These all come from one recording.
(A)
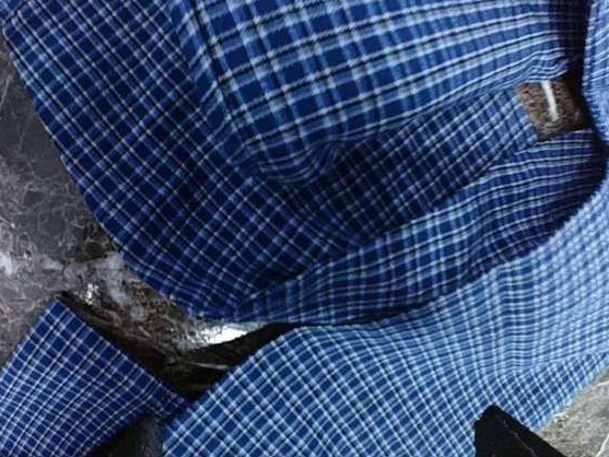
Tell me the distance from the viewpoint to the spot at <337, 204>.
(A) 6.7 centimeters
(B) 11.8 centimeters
B
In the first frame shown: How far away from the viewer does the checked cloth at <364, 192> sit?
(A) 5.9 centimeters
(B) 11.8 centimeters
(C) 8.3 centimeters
B
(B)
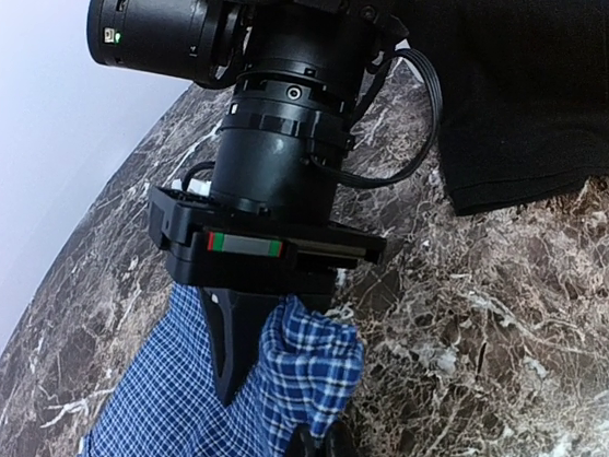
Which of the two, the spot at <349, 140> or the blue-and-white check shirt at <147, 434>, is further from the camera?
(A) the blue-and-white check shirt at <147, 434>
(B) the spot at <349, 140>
A
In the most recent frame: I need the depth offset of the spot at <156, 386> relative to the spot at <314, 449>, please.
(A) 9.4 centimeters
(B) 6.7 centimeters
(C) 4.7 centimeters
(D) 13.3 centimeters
D
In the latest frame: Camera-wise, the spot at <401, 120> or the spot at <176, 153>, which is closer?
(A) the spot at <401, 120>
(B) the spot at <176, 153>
A
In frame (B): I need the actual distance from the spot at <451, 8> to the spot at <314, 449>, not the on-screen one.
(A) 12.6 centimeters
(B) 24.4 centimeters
B
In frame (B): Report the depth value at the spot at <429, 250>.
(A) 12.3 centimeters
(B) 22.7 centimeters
B
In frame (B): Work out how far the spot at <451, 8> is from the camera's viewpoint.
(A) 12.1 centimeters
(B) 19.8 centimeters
B
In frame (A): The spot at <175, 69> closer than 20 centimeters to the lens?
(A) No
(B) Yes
B
